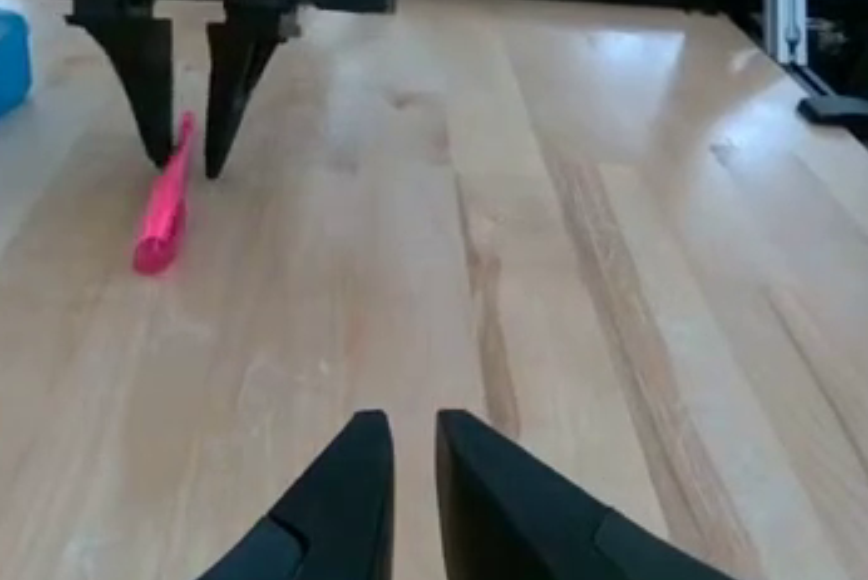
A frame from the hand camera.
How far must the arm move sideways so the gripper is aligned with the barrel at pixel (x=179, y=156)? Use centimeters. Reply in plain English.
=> With respect to the gripper tips, the lateral displacement of the barrel at pixel (x=179, y=156) is 8.1 centimeters left.
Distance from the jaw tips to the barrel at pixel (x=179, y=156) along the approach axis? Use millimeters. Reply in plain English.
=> Moving straight along its axis, the tool tip reaches the level of the barrel at pixel (x=179, y=156) after 276 millimeters.
